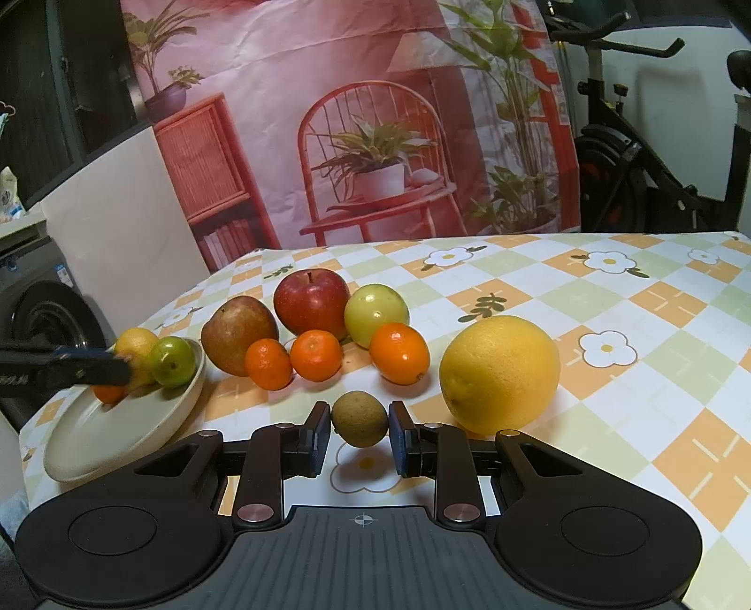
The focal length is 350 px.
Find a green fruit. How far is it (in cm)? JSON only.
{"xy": [170, 359], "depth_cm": 28.6}
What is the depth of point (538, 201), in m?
1.049
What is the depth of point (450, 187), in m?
0.983
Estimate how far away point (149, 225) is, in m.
1.116
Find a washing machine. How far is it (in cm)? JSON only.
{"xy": [58, 306], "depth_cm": 93.7}
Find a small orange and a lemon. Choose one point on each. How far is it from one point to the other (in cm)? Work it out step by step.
Small orange: at (400, 354), depth ≈ 21.6 cm
Lemon: at (499, 373), depth ≈ 14.3 cm
Gap in the image plane ≈ 3.6 cm
Depth gap = 21.6 − 14.3 = 7.3 cm
Distance = √(gap in the image plane² + depth gap²) = √(3.6² + 7.3²) = 8.1 cm
